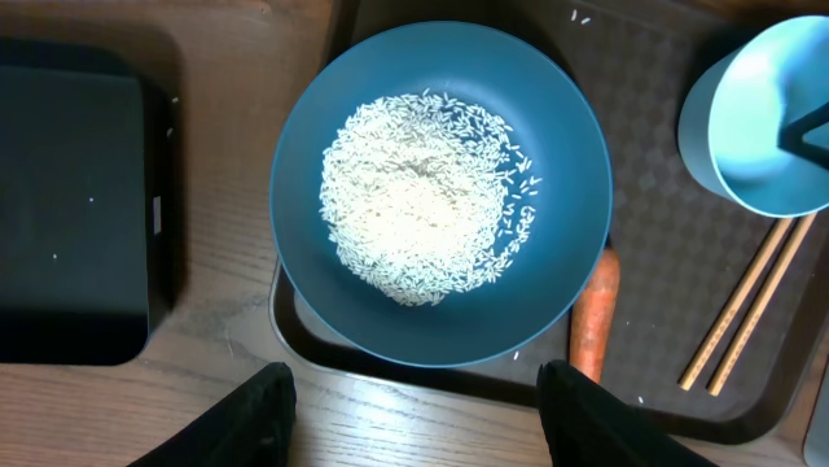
Sliding the carrot over to the black tray at (635, 56) would move it in the image in this vertical direction: up.
For the blue bowl at (461, 59) versus the carrot in the camera frame, the vertical direction is up.
Left/right direction to push the carrot to the blue bowl at (461, 59): left.
From the jaws, the black tray at (635, 56) is off to the right as seen in the photo.
